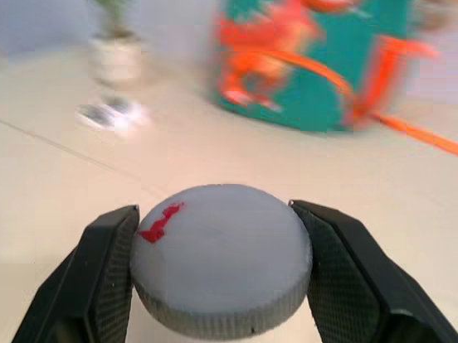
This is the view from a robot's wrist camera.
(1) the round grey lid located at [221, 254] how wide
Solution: 4.4 cm
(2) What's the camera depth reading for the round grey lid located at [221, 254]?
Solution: 7.8 cm
